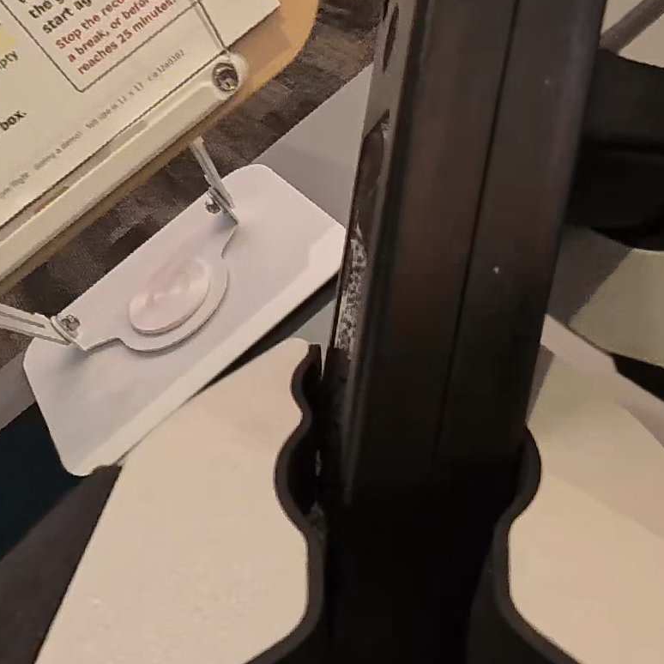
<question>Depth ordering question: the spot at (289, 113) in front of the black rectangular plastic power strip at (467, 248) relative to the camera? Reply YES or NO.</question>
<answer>NO</answer>
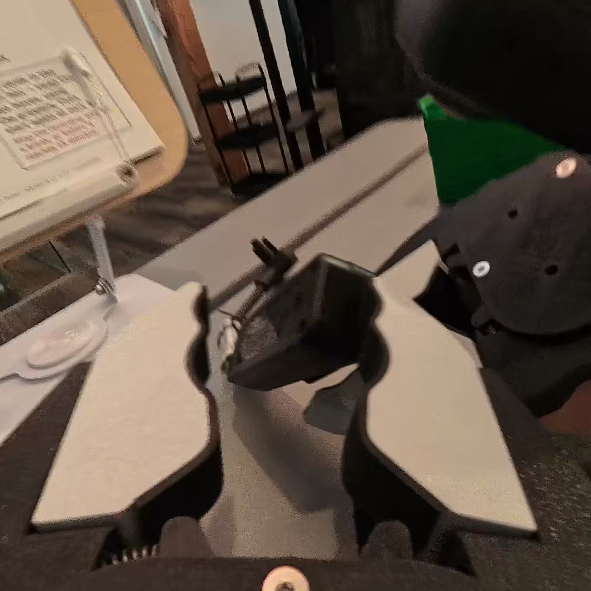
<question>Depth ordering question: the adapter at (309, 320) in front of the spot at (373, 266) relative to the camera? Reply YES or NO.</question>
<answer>YES</answer>
